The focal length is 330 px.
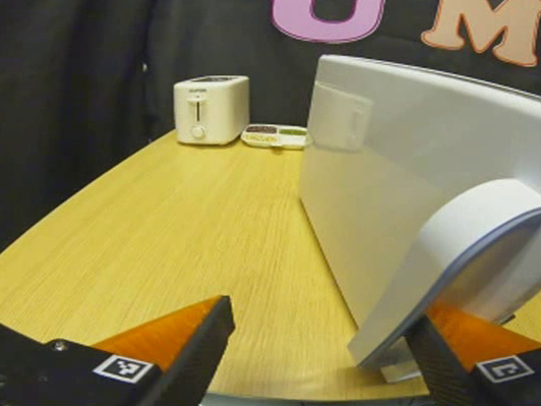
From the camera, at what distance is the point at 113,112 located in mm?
748

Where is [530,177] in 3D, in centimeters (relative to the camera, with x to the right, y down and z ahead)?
(9.2, -0.9, 8.8)

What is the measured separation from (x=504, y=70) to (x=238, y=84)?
70.4cm

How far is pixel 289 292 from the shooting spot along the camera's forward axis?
0.294 meters

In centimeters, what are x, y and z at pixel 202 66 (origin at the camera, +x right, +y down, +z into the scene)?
(-18.7, -39.7, 76.8)

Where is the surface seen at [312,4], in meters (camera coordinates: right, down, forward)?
(0.085, -0.540, 0.641)

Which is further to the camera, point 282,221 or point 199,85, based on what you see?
point 199,85

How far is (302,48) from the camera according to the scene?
2.348ft

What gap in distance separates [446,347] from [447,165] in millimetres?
94

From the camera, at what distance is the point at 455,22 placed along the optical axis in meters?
0.597

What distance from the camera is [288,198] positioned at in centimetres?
46.9

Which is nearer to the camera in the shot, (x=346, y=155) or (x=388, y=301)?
(x=388, y=301)

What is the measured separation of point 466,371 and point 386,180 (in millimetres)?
147

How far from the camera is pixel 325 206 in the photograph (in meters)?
0.327

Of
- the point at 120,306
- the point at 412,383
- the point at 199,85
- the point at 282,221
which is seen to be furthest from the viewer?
the point at 199,85

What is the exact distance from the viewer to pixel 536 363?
0.199 feet

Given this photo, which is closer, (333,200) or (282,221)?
(333,200)

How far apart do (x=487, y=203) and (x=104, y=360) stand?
13.8 cm

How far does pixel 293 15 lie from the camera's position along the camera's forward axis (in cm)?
66.6

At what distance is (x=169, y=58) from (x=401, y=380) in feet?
2.909

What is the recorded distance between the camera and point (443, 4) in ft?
1.882

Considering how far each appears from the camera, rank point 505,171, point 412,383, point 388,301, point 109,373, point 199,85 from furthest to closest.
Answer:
1. point 199,85
2. point 412,383
3. point 388,301
4. point 505,171
5. point 109,373

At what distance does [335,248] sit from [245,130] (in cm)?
52.6
